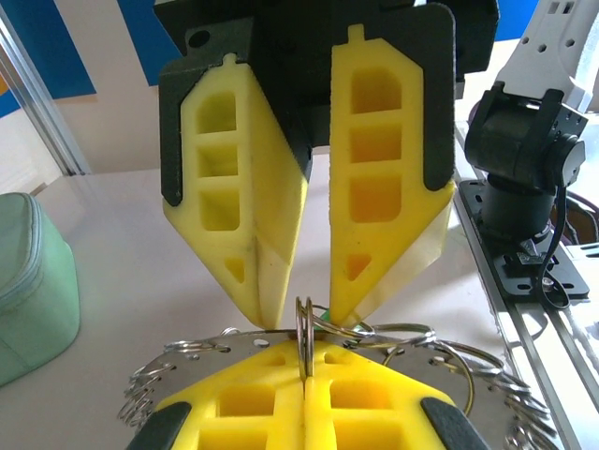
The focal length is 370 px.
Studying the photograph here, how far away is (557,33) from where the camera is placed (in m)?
0.281

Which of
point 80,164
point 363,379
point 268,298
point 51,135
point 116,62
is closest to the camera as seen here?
point 363,379

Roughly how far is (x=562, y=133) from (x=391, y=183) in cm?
29.5

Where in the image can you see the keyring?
(197, 347)

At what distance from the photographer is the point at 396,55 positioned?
80 mm

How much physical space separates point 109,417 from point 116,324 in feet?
0.339

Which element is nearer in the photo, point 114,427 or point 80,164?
point 114,427

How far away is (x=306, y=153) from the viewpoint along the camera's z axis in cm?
14.2

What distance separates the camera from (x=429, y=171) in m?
0.075

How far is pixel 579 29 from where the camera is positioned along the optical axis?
0.272 metres

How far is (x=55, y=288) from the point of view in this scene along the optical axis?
35.7cm

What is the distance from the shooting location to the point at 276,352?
84mm

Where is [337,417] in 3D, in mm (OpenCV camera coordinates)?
(6, 32, 60)

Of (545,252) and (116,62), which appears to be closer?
(545,252)

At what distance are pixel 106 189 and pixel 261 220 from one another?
2.117ft

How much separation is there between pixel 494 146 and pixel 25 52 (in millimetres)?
795

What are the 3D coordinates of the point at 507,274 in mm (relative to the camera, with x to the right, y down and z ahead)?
(195, 47, 343)

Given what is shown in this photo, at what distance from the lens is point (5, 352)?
1.054 feet
